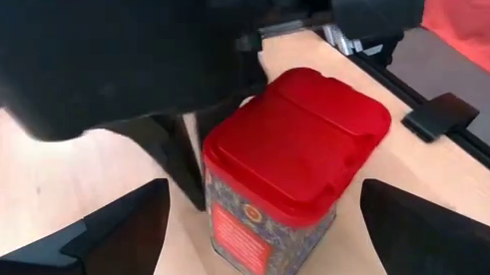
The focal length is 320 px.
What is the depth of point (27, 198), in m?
0.18
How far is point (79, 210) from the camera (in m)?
0.18
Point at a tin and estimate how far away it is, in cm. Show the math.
Position in the image: (292, 172)
Endpoints: (212, 130), (335, 205)
Size in pixels = √((335 - 212)² + (205 - 130)²) = 144 px
Actual size ≈ 4.6 cm
Depth = focal length · actual size / size in pixels = 320 · 4.6 / 144 = 10.2 cm
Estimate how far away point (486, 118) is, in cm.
137.9
